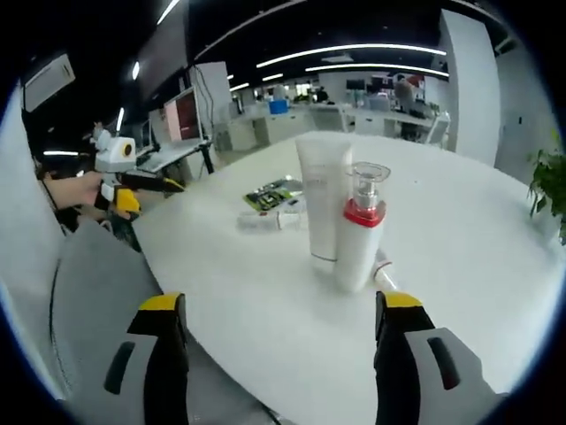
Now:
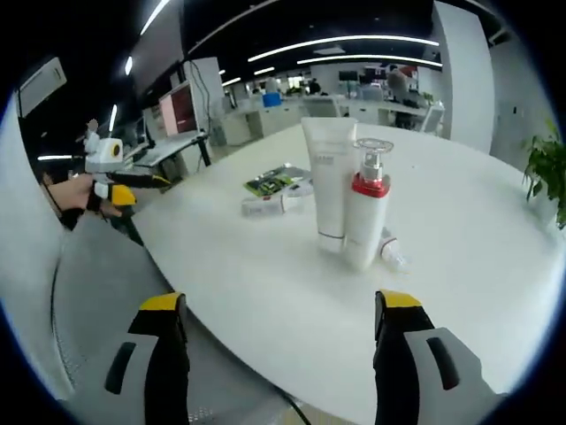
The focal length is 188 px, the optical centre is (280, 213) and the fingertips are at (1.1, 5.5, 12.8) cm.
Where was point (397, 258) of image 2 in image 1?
[391, 283]
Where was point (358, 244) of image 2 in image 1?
[350, 269]
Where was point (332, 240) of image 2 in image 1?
[325, 262]
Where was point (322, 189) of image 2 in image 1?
[315, 213]
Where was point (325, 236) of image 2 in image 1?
[318, 258]
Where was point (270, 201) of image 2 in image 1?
[266, 217]
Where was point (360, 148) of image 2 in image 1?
[353, 175]
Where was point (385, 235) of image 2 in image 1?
[379, 258]
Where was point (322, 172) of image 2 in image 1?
[315, 196]
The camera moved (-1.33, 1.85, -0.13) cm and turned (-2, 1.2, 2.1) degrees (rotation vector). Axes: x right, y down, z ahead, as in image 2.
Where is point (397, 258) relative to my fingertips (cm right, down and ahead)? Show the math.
In image 1: (391, 283)
Lens distortion: too large to triangulate
Depth by eye ≈ 21.8 cm
Right of the camera ≈ 16.3 cm
Down from the camera ≈ 6.2 cm
From the fingertips = (right, down, depth) - fingertips = (16.3, 6.2, 21.8) - (1.1, 5.5, 12.8) = (15.2, 0.7, 9.0) cm
Between the fingers? no
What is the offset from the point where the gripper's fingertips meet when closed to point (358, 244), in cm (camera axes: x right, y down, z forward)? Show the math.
In image 1: (350, 269)
Lens distortion: too large to triangulate
Depth by eye ≈ 20.8 cm
Right of the camera ≈ 9.4 cm
Down from the camera ≈ 3.7 cm
From the fingertips = (right, down, depth) - fingertips = (9.4, 3.7, 20.8) - (1.1, 5.5, 12.8) = (8.3, -1.8, 8.0) cm
Between the fingers? no
